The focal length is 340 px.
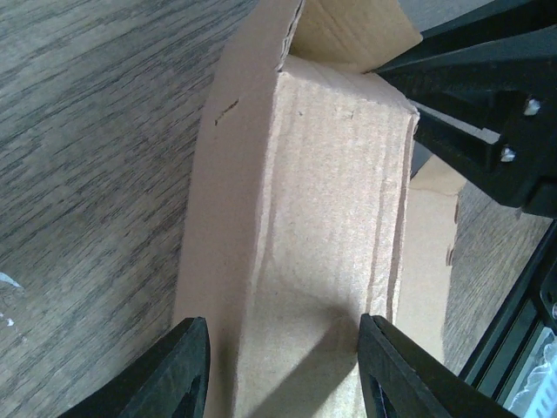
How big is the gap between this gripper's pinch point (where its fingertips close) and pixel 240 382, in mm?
17

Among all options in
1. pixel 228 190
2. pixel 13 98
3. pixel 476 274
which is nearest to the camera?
pixel 228 190

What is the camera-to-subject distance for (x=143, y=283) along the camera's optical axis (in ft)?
0.524

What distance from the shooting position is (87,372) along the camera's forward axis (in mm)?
149

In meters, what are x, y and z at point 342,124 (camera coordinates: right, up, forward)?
(0.016, 0.023, 0.091)

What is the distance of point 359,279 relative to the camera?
0.095 metres

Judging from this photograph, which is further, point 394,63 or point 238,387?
point 394,63

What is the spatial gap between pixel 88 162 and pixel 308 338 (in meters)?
0.123

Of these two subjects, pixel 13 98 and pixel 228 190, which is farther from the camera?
pixel 13 98

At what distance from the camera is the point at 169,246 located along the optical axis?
165 mm

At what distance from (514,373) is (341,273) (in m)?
0.303

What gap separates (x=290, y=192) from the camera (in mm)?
87

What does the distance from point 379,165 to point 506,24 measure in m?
0.092

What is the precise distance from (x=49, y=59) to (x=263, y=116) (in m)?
0.115

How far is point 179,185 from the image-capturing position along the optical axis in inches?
6.60

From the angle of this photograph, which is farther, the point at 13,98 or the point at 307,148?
the point at 13,98

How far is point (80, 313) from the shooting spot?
5.83 inches

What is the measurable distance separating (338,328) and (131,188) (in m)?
0.115

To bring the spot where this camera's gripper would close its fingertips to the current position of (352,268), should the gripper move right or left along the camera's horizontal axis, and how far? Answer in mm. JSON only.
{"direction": "right", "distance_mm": 19}

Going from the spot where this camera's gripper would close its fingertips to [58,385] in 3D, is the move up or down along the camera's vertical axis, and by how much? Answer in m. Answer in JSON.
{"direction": "down", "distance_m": 0.040}

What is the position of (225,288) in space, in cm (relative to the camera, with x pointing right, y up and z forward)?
(-1.6, -2.2, 9.9)

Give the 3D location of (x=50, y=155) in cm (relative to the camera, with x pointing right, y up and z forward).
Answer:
(-9.8, 2.4, 14.3)

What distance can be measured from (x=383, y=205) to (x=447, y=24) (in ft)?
0.319

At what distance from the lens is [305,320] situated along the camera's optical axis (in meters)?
0.090

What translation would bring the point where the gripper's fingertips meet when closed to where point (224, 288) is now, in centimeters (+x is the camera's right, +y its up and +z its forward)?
(-1.8, 1.2, 0.4)

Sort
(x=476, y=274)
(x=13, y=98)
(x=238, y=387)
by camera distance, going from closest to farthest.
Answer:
(x=238, y=387), (x=13, y=98), (x=476, y=274)

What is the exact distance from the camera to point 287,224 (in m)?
0.088
